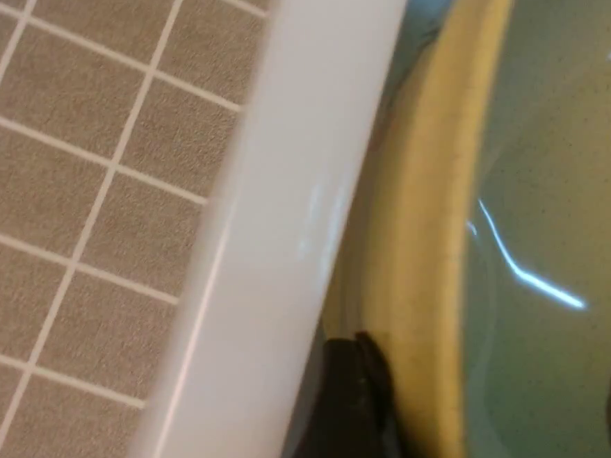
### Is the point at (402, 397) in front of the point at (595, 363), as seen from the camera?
Yes

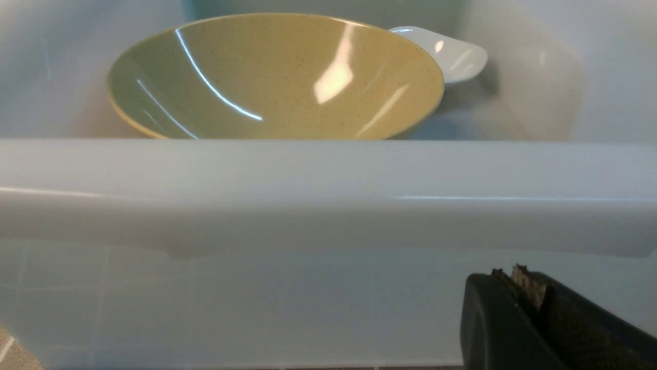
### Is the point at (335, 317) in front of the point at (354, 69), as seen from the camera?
Yes

